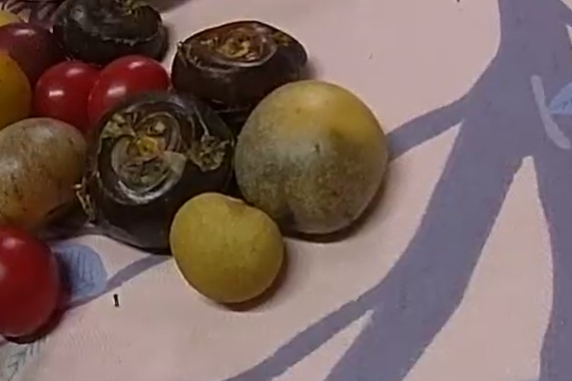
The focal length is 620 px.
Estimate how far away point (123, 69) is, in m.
0.19
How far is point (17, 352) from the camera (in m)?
0.18
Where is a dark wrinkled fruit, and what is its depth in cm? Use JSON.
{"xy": [161, 146], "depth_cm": 16.6}
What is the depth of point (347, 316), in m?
0.15
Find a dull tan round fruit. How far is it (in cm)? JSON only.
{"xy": [312, 151], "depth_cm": 14.6}
